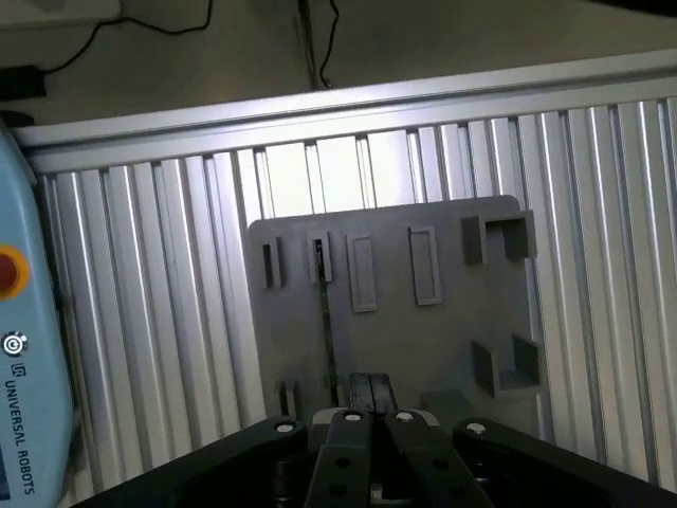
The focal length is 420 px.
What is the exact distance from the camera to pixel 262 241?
0.956 ft

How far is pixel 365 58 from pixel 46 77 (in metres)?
0.883

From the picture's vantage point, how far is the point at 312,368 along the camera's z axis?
317mm

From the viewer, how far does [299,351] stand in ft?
1.038

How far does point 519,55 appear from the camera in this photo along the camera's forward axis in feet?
3.676

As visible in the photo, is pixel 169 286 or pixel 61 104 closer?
pixel 169 286

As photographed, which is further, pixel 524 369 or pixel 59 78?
pixel 59 78

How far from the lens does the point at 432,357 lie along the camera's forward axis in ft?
1.041

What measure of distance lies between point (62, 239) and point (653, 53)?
481 millimetres

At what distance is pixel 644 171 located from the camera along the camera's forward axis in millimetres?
330

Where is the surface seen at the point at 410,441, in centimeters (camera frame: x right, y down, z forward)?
(1.7, 4.2, 9.5)

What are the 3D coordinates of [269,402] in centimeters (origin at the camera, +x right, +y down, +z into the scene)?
(-5.3, 11.0, 31.8)

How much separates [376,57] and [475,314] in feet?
3.256

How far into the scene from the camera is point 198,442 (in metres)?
0.322

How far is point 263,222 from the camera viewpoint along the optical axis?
1.029ft

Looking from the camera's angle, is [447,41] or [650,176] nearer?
[650,176]

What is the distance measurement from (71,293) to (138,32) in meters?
1.113

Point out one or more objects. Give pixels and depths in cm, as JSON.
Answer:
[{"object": "grey holder plate", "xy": [423, 338], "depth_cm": 31.7}, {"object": "thin dark strip", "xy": [327, 318], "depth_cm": 31.4}]
